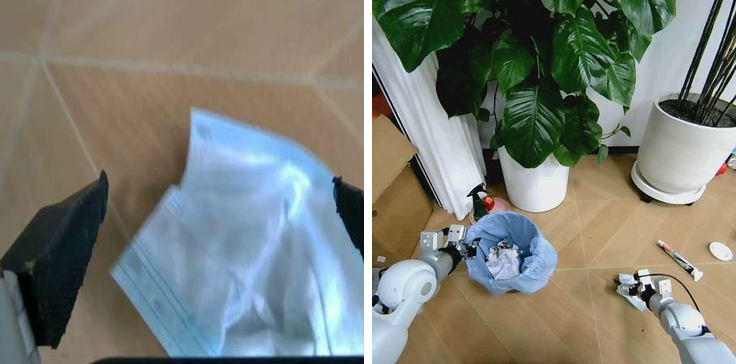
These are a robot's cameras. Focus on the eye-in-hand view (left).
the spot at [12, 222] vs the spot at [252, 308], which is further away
The spot at [12, 222]
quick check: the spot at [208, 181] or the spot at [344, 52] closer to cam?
The spot at [208, 181]
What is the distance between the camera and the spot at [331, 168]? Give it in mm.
178 mm
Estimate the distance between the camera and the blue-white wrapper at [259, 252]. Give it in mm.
150 mm
